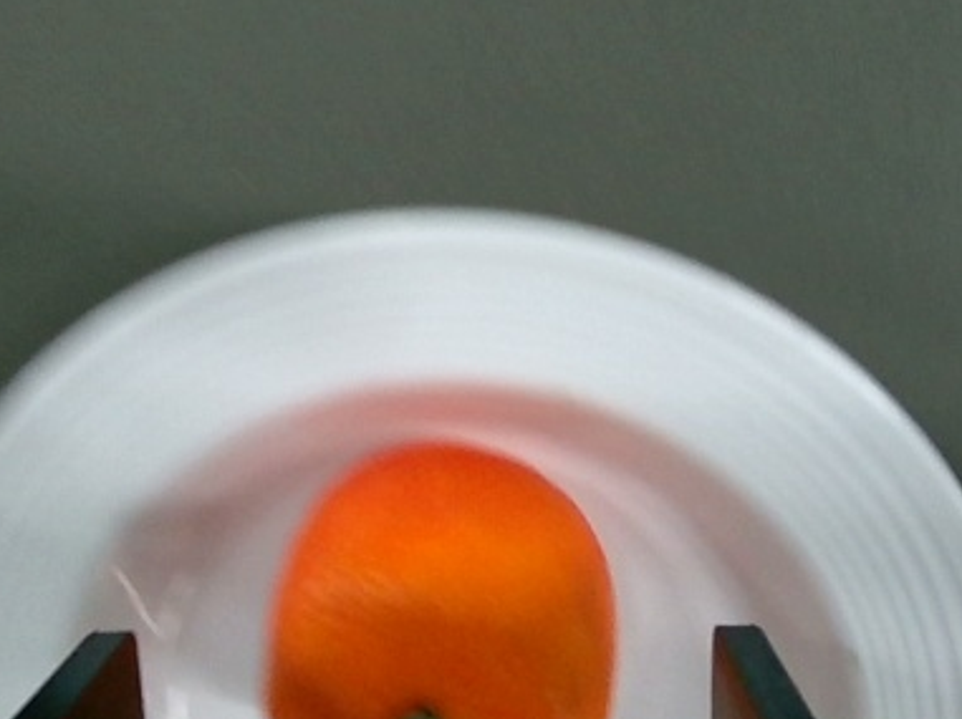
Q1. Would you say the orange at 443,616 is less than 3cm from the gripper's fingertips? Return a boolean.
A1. True

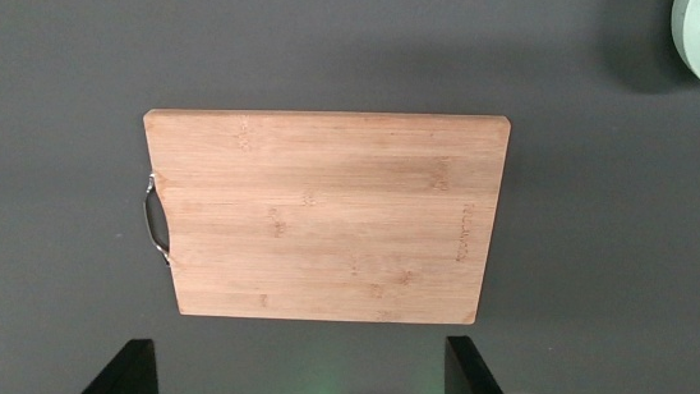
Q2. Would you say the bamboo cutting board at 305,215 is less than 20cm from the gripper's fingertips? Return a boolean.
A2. False

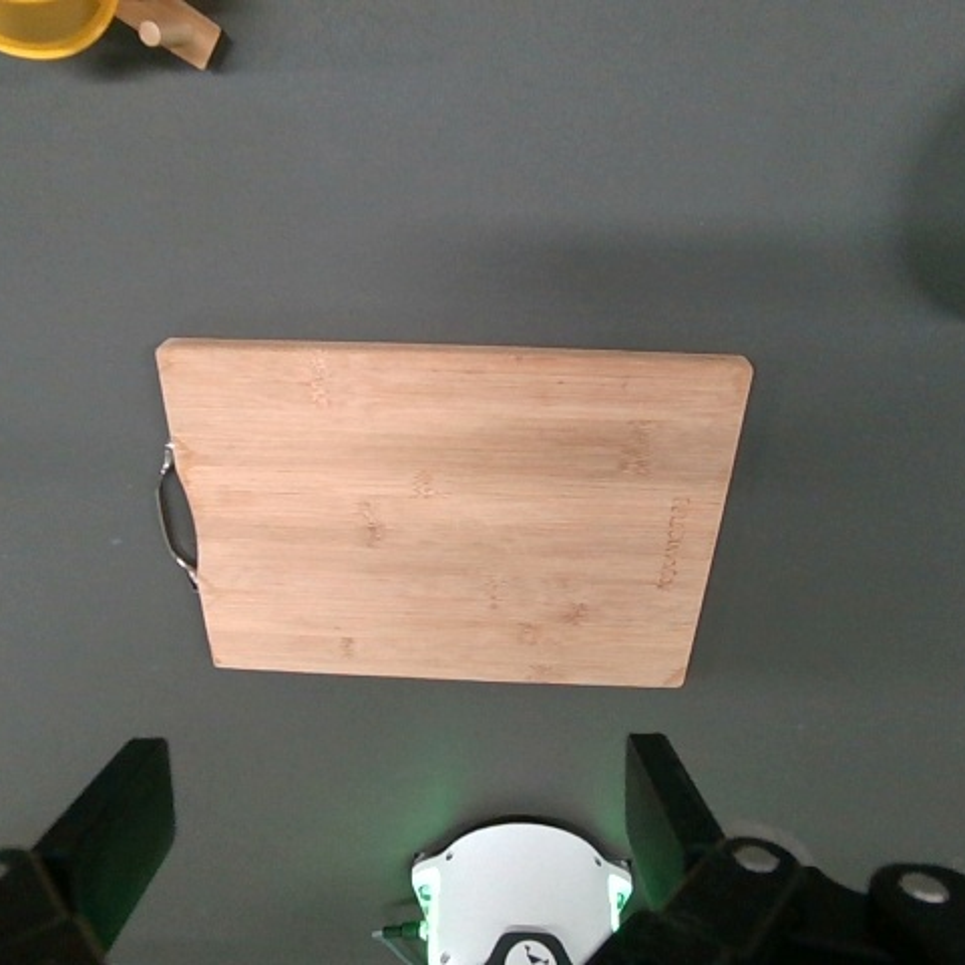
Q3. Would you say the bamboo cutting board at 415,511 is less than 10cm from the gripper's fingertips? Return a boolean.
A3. False

